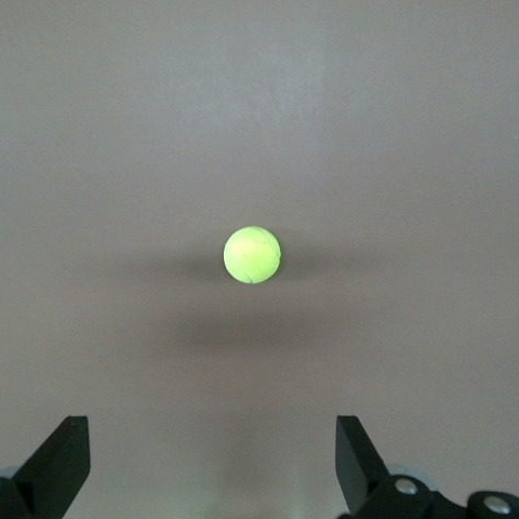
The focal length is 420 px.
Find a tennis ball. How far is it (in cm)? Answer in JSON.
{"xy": [252, 249], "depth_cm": 47.4}
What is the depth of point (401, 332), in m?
0.536
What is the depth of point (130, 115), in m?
0.485
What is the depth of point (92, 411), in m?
0.580
